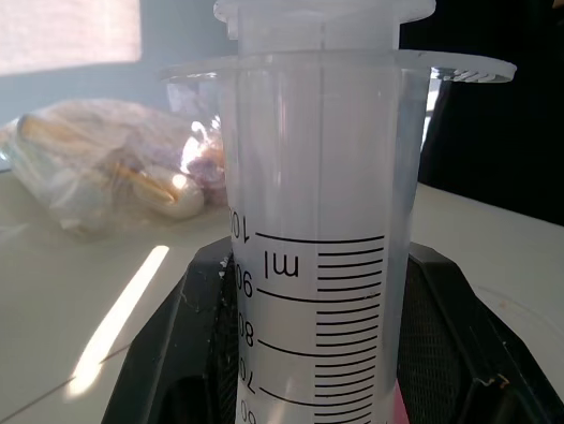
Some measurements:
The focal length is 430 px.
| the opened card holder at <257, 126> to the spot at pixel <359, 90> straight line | Can't see any opened card holder |
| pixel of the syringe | <321, 224> |
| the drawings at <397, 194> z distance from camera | Not found |
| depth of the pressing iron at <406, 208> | Pressing iron not visible |
